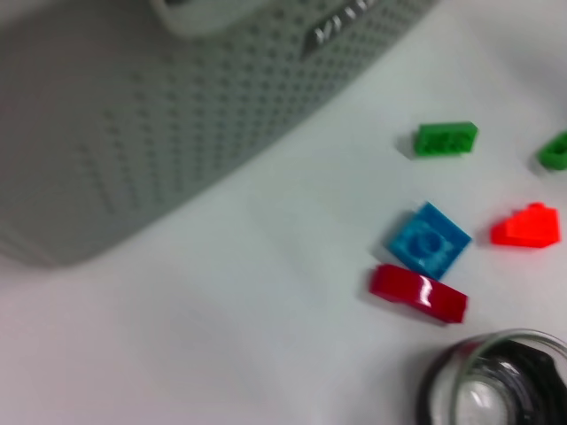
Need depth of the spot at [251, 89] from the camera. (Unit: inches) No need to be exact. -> 8 in
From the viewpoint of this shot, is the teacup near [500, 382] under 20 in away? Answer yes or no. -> yes
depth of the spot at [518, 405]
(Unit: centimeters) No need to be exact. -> 27 cm
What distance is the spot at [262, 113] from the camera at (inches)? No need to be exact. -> 9 in
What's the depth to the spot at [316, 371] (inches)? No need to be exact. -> 11 in
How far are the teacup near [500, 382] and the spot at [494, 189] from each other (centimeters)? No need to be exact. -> 11 cm
